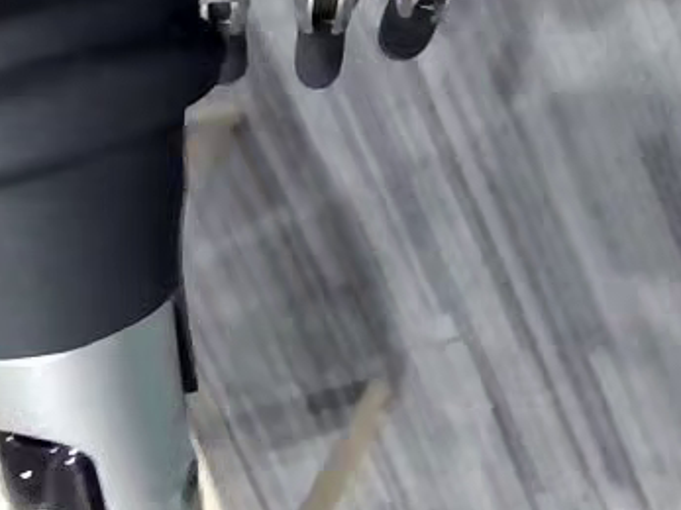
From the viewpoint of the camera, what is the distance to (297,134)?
24.35 inches

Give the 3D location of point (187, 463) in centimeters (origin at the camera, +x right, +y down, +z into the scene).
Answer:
(-2.1, 2.8, 8.1)

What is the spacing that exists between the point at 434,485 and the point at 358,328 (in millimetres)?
184

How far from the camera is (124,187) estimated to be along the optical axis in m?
0.057

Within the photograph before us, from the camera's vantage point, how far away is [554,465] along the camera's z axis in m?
0.658

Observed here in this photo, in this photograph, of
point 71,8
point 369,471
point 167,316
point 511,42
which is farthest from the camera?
point 369,471

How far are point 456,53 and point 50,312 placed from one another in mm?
566

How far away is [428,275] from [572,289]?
125mm

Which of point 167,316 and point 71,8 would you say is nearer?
point 71,8

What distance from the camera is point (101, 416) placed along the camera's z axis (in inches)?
2.61

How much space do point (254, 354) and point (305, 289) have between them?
102 mm

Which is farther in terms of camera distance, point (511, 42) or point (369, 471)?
point (369, 471)

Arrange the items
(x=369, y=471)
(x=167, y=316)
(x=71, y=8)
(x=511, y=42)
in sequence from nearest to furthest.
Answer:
(x=71, y=8)
(x=167, y=316)
(x=511, y=42)
(x=369, y=471)

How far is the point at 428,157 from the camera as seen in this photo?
1.978ft

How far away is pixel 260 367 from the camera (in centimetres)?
69.4

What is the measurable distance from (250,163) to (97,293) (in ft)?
1.934

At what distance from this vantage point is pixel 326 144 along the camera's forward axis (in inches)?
24.27

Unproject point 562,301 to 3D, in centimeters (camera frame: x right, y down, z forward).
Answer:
(20.1, 4.0, 61.7)

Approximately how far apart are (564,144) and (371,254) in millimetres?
200

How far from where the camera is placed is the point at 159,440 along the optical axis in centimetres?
7.4

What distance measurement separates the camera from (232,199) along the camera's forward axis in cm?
65.0

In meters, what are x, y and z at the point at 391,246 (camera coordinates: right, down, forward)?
(0.050, -0.011, 0.631)

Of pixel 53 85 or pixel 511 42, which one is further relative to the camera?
pixel 511 42
